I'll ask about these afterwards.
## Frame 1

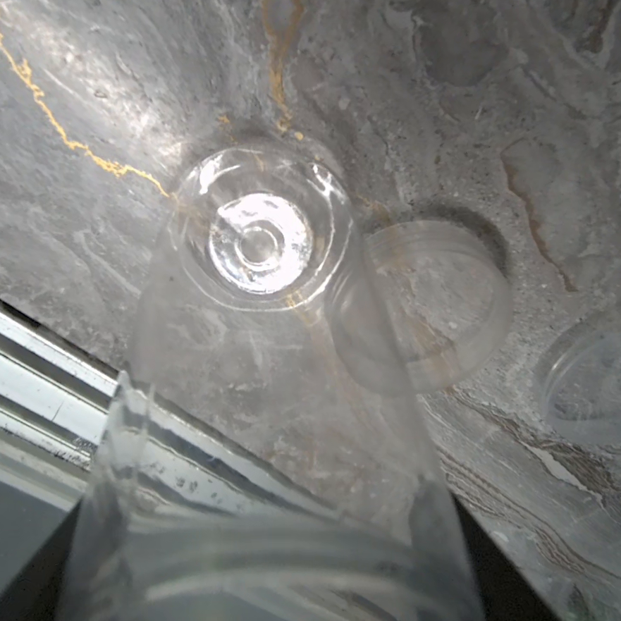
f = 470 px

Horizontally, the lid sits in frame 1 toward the right.
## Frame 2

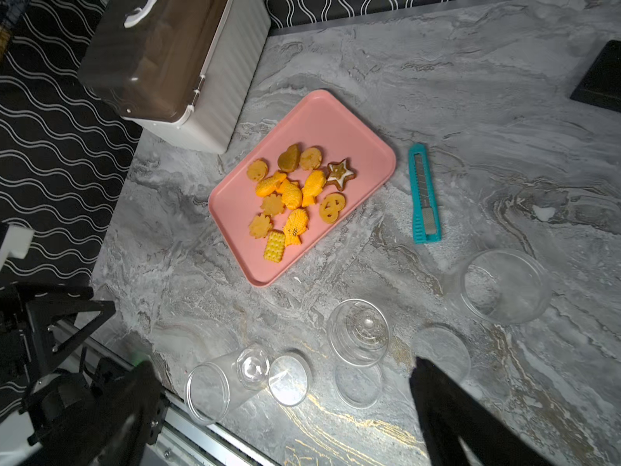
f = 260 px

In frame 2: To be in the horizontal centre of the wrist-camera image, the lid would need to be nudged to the right.
